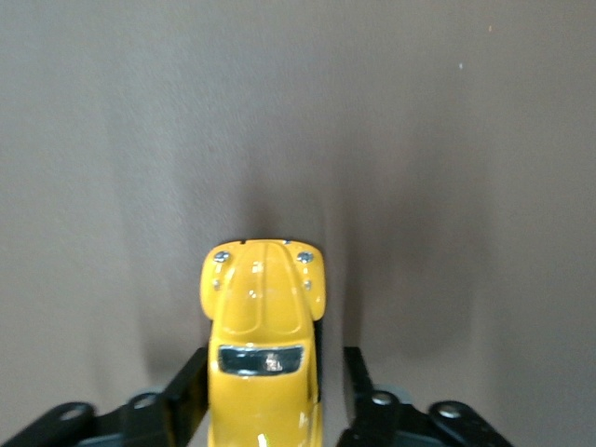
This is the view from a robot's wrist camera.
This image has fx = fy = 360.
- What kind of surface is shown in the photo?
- The photo shows a plain, smooth grey surface.
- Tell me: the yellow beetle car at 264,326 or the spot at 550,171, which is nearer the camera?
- Comparing the yellow beetle car at 264,326 with the spot at 550,171, the nearer to the camera is the yellow beetle car at 264,326.
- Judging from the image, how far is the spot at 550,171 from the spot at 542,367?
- Between the spot at 550,171 and the spot at 542,367, the distance is 8.8cm.
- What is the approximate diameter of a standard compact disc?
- A standard compact disc is approximately 12 centimetres in diameter.
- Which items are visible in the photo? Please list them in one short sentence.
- A yellow toy car and two black gripper jaws are visible.
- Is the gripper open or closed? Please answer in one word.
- Open
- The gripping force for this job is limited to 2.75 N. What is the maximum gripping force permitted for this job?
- 2.75 N
